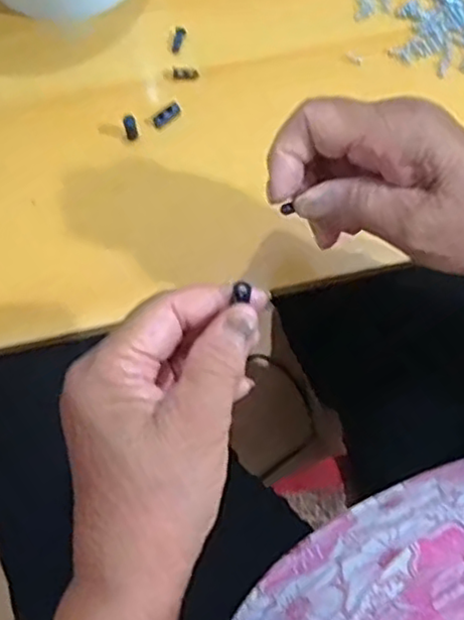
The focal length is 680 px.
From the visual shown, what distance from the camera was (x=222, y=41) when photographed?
464 millimetres

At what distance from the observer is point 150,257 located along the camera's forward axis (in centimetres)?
42.9

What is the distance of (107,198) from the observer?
17.12 inches

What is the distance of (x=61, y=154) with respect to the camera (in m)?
0.44

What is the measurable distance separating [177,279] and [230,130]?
0.11 m

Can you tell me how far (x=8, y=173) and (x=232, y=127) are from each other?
0.482 ft

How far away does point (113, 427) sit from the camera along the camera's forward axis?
0.835ft

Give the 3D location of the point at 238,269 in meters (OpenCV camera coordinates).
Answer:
(0.004, -0.025, 0.429)

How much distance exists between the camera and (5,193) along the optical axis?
0.43 metres

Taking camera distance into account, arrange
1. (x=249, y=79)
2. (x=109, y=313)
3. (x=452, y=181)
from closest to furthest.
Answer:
(x=452, y=181) → (x=109, y=313) → (x=249, y=79)

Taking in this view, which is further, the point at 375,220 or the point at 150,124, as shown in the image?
the point at 150,124

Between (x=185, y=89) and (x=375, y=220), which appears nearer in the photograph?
(x=375, y=220)

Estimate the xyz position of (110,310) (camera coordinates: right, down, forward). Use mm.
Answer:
(-74, 0, 411)

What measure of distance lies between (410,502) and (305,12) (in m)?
0.34

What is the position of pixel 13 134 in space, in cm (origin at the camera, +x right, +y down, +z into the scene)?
(-14.2, -11.4, 44.3)

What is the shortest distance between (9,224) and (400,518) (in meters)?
0.29

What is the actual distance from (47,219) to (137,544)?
248mm

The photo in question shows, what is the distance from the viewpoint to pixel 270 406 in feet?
2.59

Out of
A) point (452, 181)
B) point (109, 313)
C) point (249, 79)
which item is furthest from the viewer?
point (249, 79)

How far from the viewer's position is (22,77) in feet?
1.50

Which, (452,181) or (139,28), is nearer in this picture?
(452,181)

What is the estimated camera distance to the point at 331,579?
297 millimetres

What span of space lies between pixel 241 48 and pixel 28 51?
0.14 metres
